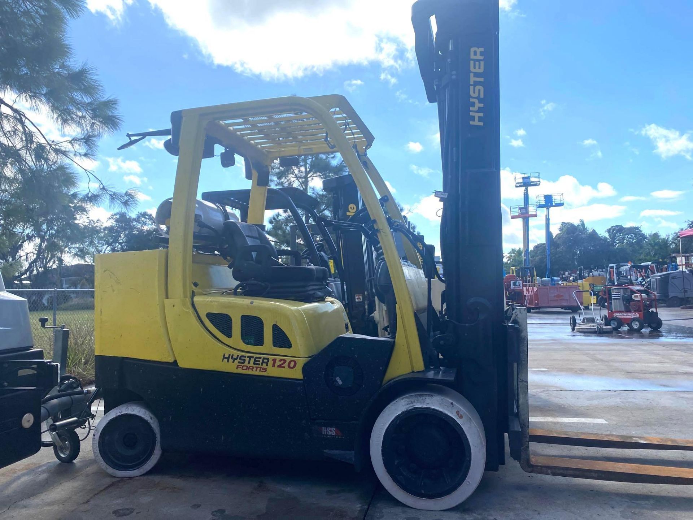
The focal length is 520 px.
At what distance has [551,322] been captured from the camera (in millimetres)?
20172

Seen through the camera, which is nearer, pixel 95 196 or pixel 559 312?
pixel 95 196

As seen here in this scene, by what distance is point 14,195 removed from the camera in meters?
7.32

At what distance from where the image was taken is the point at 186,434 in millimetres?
3838

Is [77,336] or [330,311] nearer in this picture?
[330,311]

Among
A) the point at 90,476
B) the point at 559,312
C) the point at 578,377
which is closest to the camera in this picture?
the point at 90,476

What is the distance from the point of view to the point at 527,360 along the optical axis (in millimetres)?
3609

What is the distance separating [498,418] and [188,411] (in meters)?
2.27

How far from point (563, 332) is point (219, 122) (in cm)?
1450

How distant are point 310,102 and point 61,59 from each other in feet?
19.1

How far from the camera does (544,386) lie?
7.38 metres

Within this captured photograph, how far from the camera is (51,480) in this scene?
404 centimetres

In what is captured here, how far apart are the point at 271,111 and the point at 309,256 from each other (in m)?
1.61

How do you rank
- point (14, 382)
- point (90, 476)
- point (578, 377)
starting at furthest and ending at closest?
point (578, 377) > point (90, 476) > point (14, 382)

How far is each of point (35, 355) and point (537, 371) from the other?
739cm

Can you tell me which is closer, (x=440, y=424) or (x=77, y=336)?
(x=440, y=424)

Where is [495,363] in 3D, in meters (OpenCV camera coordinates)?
(1.07, 0.74, 3.75)

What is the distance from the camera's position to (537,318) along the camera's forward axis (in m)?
22.8

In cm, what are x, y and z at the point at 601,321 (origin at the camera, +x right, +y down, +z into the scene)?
(805, 193, 1652)

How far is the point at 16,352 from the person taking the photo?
11.3 ft

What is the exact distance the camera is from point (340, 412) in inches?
141

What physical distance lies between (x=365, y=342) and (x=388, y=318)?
39.2 inches

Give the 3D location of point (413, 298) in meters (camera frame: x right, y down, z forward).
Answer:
(0.53, 0.31, 4.16)
